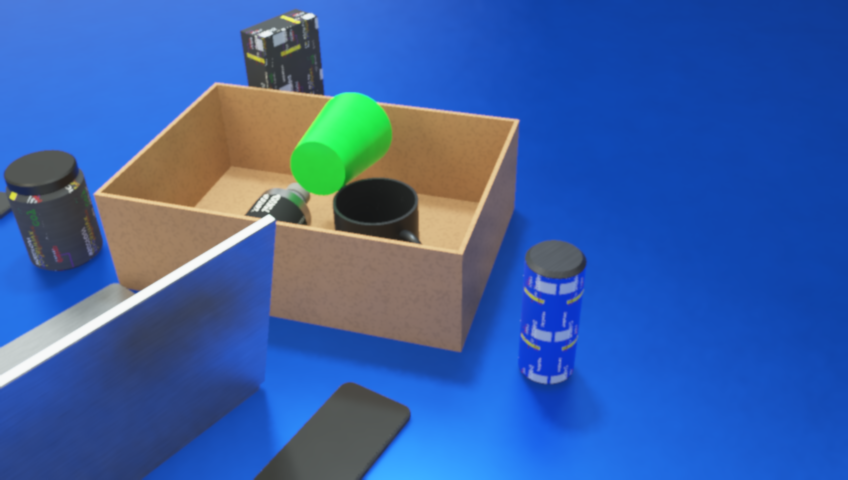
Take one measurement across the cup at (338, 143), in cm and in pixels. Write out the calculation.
True size ≈ 7.1 cm
Endpoints: (315, 121), (364, 169)
Size in the image = √((364 − 315)² + (169 − 121)²) = 69 px
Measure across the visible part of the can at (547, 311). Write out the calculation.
True size ≈ 5.0 cm
Endpoints: (522, 308), (579, 315)
Size in the image = √((579 − 522)² + (315 − 308)²) = 57 px
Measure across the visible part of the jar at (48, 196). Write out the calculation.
True size ≈ 13.2 cm
Endpoints: (34, 152), (73, 268)
Size in the image = √((73 − 34)² + (268 − 152)²) = 122 px
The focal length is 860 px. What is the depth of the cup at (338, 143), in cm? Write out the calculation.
Depth = focal length × true size / size in the image = 860 × 7.1 / 69 = 88.5 cm
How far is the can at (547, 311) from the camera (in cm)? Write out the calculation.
Depth = focal length × true size / size in the image = 860 × 5.0 / 57 = 75.4 cm
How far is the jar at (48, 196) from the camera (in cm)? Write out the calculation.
Depth = focal length × true size / size in the image = 860 × 13.2 / 122 = 93.0 cm
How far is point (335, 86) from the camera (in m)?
1.312
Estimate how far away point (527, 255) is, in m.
0.744
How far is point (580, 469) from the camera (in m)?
0.721
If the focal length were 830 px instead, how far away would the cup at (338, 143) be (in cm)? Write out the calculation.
Depth = focal length × true size / size in the image = 830 × 7.1 / 69 = 85.4 cm
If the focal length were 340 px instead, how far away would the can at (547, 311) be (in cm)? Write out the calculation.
Depth = focal length × true size / size in the image = 340 × 5.0 / 57 = 29.8 cm
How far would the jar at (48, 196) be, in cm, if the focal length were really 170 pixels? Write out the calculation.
Depth = focal length × true size / size in the image = 170 × 13.2 / 122 = 18.4 cm
